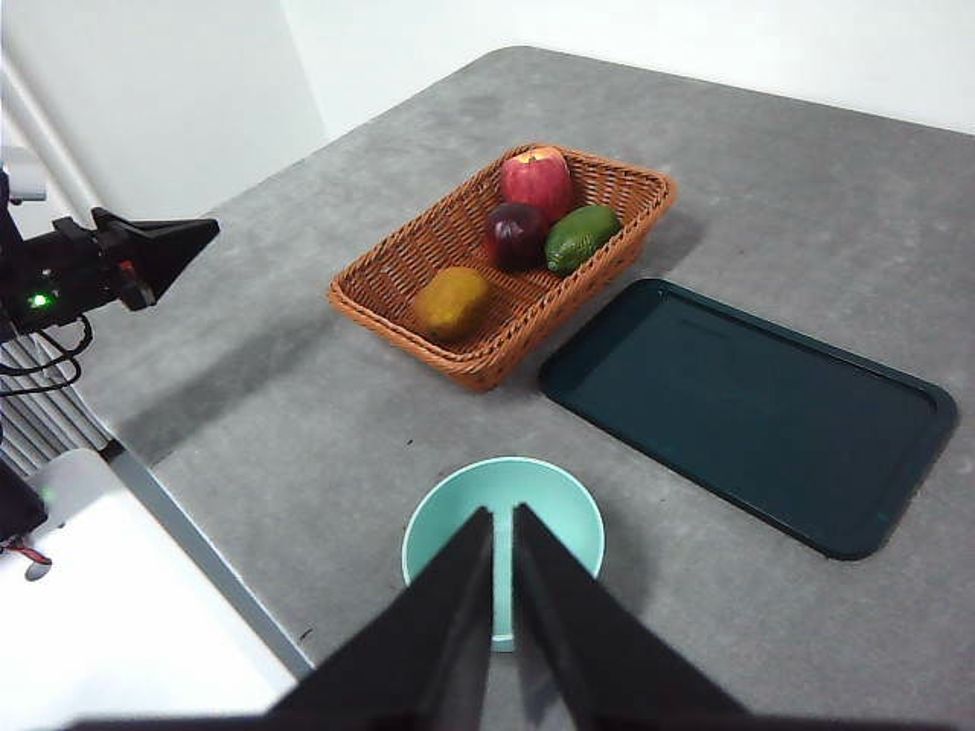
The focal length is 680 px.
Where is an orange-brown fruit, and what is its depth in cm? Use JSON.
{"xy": [453, 302], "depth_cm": 55.5}
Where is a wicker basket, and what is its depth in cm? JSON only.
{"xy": [399, 299], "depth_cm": 63.7}
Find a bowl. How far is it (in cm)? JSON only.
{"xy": [572, 526], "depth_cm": 43.3}
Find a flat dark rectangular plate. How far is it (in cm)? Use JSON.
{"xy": [754, 413], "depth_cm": 49.8}
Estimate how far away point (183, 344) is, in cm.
66.2
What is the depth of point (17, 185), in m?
0.439
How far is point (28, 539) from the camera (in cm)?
51.0
